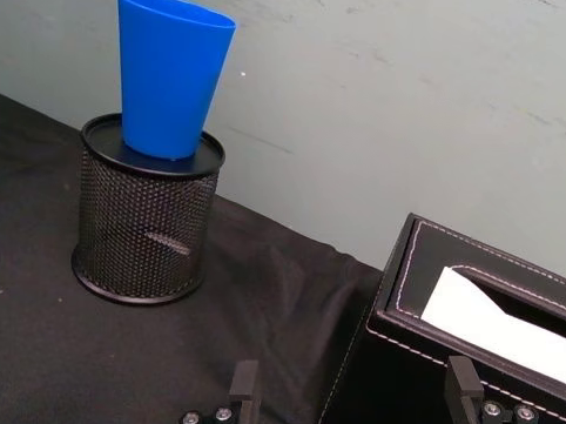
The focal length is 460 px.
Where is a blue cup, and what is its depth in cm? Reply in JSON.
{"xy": [175, 41], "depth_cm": 23.0}
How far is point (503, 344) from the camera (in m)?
0.208
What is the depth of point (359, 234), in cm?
76.1
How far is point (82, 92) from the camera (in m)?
0.820
